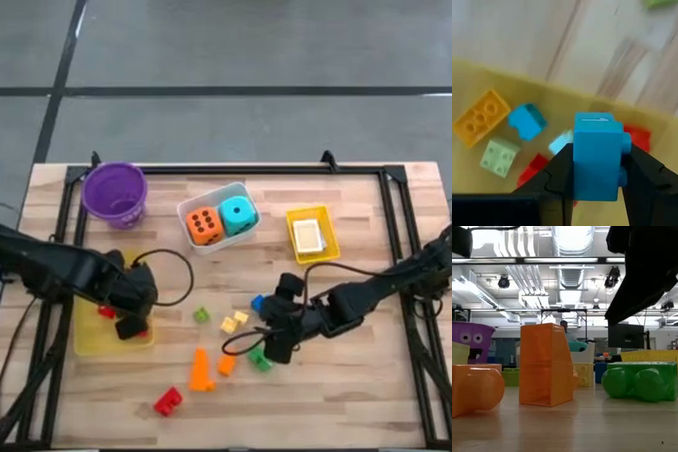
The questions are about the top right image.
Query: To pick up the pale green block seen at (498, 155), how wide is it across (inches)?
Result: 1.3 in
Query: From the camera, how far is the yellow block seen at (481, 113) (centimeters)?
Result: 20.9 cm
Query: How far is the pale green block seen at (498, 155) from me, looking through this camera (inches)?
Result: 8.5 in
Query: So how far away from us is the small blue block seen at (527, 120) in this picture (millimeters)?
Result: 197 mm
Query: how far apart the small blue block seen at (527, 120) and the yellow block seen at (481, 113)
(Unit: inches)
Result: 2.1 in
